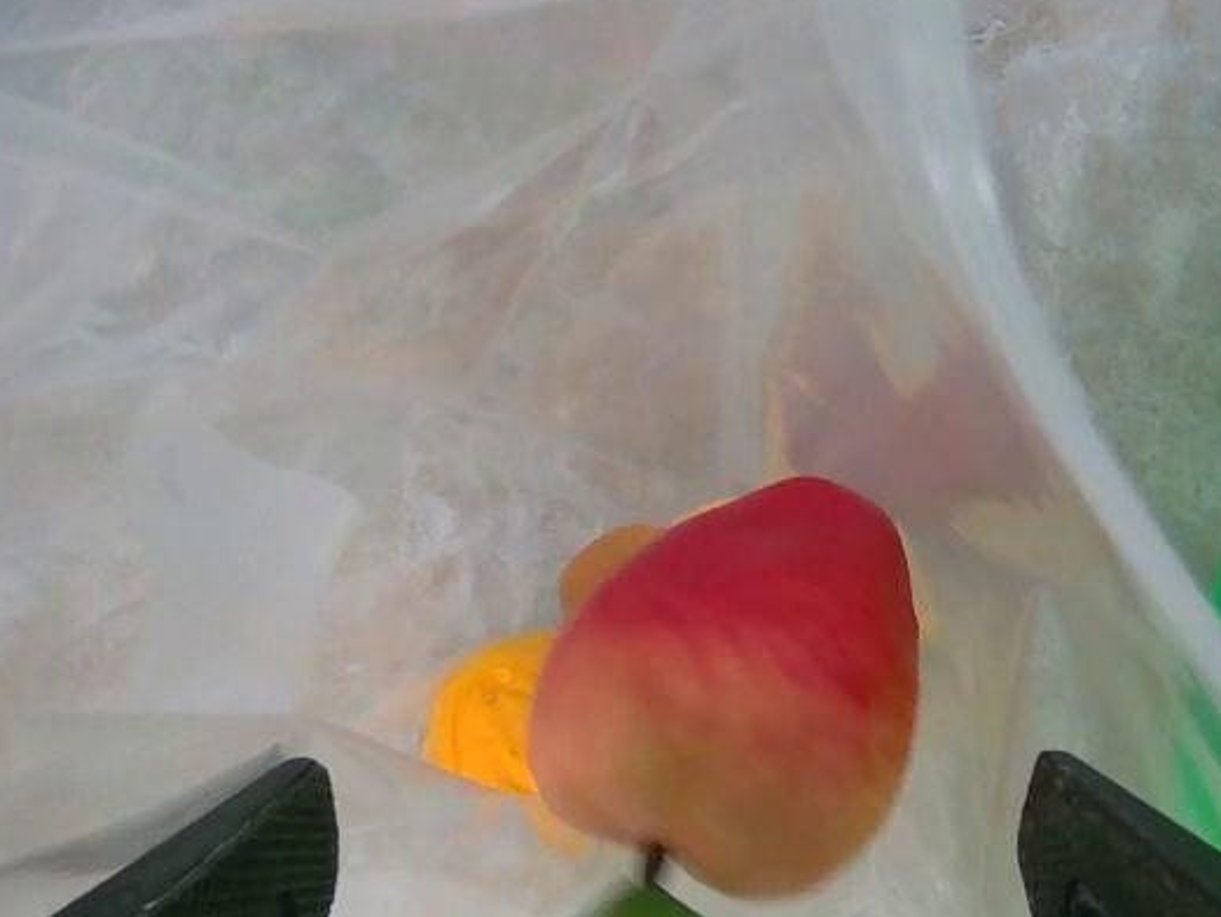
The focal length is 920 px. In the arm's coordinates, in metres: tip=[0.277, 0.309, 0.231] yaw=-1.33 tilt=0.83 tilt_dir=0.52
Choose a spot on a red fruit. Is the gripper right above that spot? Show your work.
Red fruit: at (726, 684)
Where the gripper would land: (758, 801)
Gap right in the image ≈ -0.003 m
Gap up in the image ≈ 0.016 m
Image right, in the arm's axes = (cos(yaw), sin(yaw)) = (cos(-1.33), sin(-1.33)) = (0.238, -0.971)
Image up, in the arm's axes = (-sin(yaw), cos(yaw)) = (0.971, 0.238)
Move = gap right * image right + gap up * image up = -0.003 * (0.238, -0.971) + 0.016 * (0.971, 0.238) = (0.015, 0.007) m
Goal = tip + move = (0.277, 0.309) + (0.015, 0.007) = (0.292, 0.316) m
Length of the move = sqrt(0.015^2 + 0.007^2) = 0.017 m
Lined up (within 0.02 m)? 0.017 < 0.02, so yes
